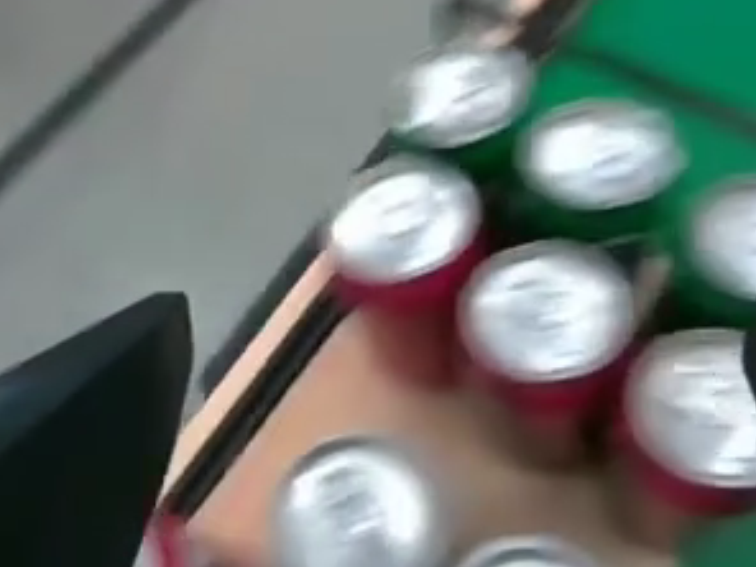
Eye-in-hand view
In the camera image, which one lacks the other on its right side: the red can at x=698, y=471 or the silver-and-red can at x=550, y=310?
the red can
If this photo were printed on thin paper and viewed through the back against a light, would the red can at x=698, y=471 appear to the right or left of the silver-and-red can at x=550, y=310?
left
